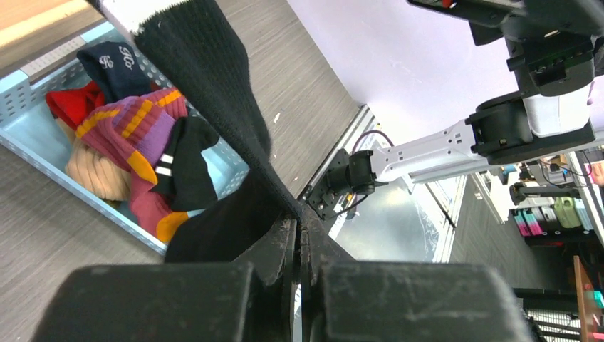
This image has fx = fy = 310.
- I want to know how far point (316, 163) is from the camera. Report lengths in centimetres.
- 73 centimetres
- Between point (316, 163) and point (418, 226), how far is it? Report lengths in centimetres.
- 45 centimetres
- Depth reading at point (578, 271)? Report lengths in centimetres.
- 241 centimetres
- Which lies at a shorter distance from the camera: point (418, 226) or point (488, 228)?
- point (418, 226)
- Estimate, in the real 3D scene, the distance from point (488, 228) to point (520, 221). Report lengths in centimetres.
- 115 centimetres
- From this vantage point, how far off is point (288, 20)? Report lengths in centimetres.
- 78 centimetres
- Estimate the camera's range to point (320, 165). Report lengths in centimetres.
- 74 centimetres
- Find the distance between point (520, 221) and the camera. Report lengths in centimetres.
- 425 centimetres
